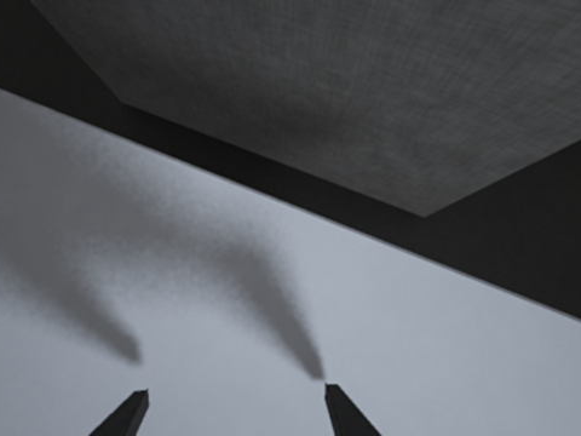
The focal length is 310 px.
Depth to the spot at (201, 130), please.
about 103.5 centimeters

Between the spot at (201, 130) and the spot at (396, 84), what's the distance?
about 71.2 centimeters

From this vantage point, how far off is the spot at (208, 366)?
about 14.8 centimeters

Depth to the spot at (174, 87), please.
about 81.7 centimeters

